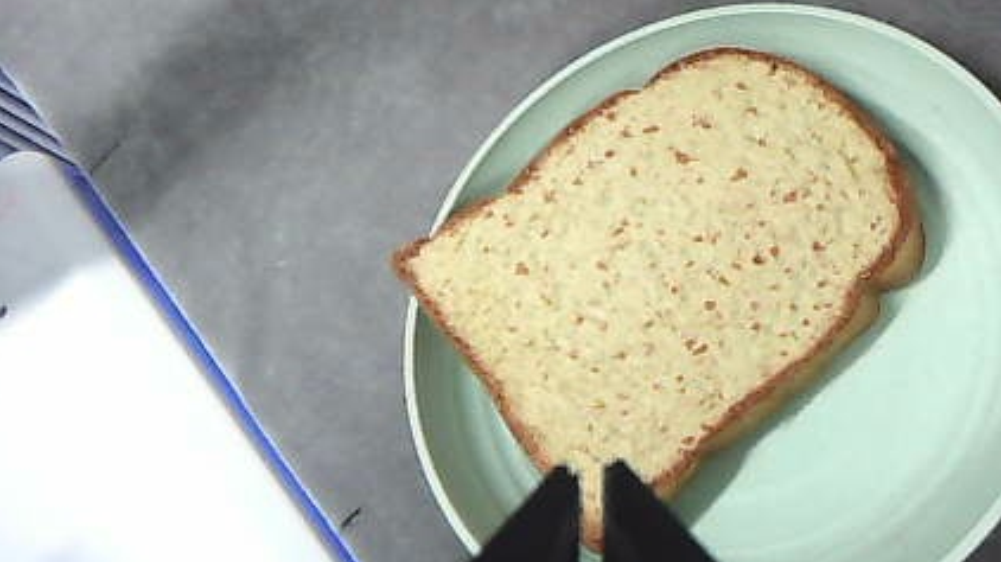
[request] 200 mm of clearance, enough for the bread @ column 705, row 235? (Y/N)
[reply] Y.
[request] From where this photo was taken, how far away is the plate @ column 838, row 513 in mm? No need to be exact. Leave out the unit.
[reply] 297
